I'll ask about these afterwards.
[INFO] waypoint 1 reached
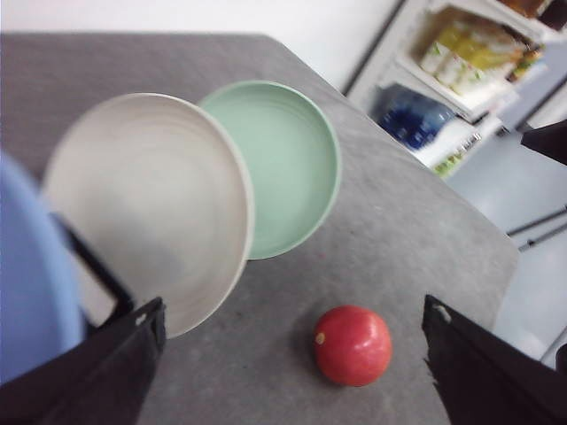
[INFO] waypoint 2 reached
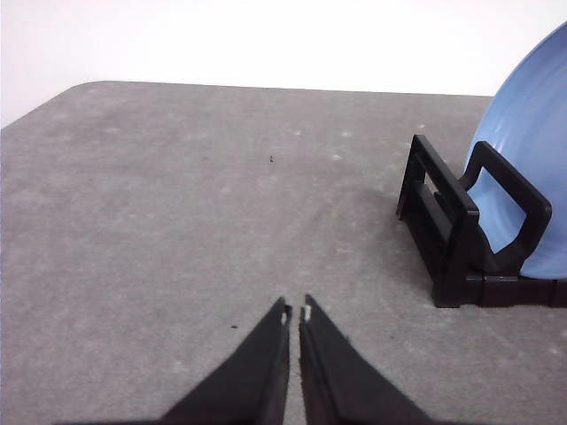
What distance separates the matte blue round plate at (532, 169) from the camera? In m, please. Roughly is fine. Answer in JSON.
{"result_m": 0.33}
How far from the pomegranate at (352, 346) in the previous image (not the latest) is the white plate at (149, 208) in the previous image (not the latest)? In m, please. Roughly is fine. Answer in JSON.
{"result_m": 0.23}
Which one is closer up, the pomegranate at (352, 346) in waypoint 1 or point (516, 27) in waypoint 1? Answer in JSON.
{"result": "pomegranate at (352, 346) in waypoint 1"}
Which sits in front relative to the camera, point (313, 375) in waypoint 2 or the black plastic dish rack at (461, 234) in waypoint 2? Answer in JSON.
{"result": "point (313, 375) in waypoint 2"}
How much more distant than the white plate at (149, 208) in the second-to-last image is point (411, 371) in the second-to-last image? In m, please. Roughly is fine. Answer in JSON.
{"result_m": 0.13}
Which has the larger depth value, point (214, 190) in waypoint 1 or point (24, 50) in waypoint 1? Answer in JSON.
{"result": "point (24, 50) in waypoint 1"}
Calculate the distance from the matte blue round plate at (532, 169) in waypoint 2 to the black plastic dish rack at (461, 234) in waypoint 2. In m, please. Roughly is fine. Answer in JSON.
{"result_m": 0.13}
